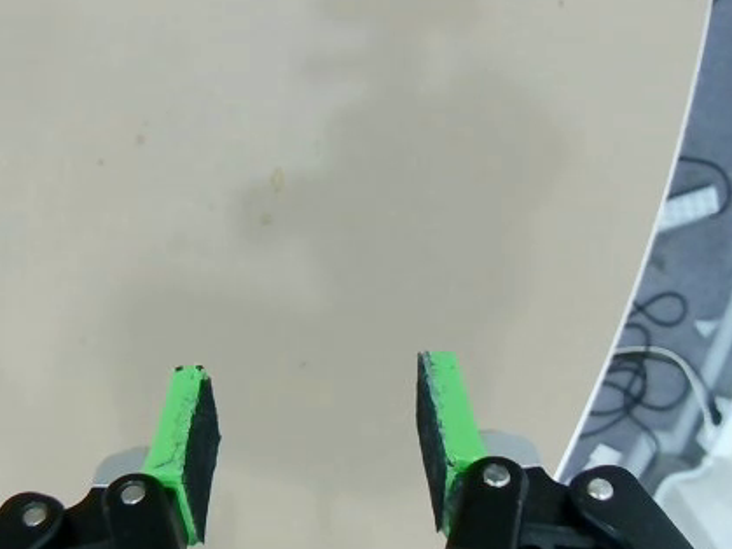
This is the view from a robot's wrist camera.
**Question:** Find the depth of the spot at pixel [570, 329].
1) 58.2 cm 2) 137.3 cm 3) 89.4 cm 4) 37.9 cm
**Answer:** 4) 37.9 cm

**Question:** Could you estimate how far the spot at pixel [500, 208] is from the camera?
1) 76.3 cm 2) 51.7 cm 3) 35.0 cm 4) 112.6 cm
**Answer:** 3) 35.0 cm

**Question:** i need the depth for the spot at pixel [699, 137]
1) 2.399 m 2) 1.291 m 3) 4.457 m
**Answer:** 2) 1.291 m

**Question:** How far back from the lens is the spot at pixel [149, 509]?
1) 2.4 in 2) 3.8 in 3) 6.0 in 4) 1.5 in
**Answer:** 2) 3.8 in

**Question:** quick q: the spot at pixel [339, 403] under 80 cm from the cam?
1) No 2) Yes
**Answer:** 2) Yes

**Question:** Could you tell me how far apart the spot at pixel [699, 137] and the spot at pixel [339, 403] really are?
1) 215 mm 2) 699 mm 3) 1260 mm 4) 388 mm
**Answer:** 3) 1260 mm

